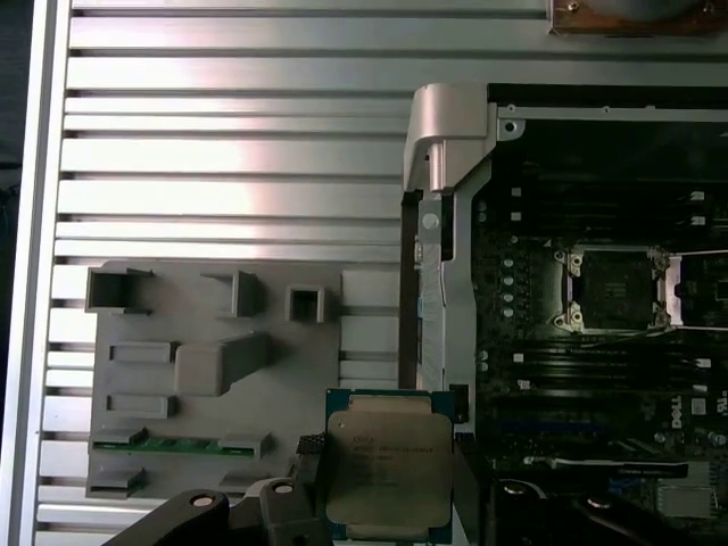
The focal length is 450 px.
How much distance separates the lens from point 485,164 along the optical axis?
0.821ft

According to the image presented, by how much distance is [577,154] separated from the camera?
308mm

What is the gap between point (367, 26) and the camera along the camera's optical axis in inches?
16.57

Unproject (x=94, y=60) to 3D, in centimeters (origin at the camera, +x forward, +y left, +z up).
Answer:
(42.8, 25.6, 20.8)

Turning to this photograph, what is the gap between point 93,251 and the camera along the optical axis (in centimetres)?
41.5

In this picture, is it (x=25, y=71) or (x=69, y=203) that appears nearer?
(x=69, y=203)

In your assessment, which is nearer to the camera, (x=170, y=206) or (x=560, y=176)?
(x=560, y=176)

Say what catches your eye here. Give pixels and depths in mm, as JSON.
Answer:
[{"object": "cpu", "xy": [387, 461], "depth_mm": 152}, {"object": "case wall", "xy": [438, 171], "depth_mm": 245}, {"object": "grey plastic fixture tray", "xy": [195, 377], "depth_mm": 257}, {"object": "empty socket", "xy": [614, 290], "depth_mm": 374}]

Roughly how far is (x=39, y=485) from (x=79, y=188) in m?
0.27

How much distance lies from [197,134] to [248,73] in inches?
2.96

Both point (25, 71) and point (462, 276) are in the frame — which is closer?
point (462, 276)

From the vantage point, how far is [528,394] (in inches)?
14.60

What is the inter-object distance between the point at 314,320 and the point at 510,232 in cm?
18.3

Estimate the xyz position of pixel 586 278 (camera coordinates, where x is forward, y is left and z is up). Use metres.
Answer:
(0.375, -0.187, 0.000)

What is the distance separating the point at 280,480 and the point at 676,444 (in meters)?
0.39

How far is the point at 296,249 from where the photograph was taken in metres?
0.41

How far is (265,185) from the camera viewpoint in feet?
1.36

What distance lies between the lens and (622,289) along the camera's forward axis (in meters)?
0.37
